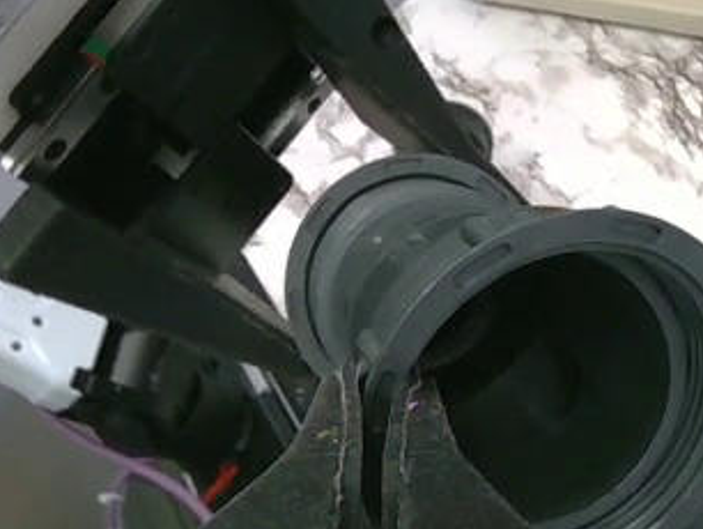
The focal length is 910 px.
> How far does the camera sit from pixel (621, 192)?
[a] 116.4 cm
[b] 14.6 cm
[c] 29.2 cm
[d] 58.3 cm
[d] 58.3 cm
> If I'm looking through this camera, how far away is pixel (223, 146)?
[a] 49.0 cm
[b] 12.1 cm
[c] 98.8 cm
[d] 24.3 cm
[d] 24.3 cm
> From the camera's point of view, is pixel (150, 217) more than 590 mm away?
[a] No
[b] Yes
[a] No
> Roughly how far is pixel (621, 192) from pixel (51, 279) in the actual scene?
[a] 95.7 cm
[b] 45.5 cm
[b] 45.5 cm
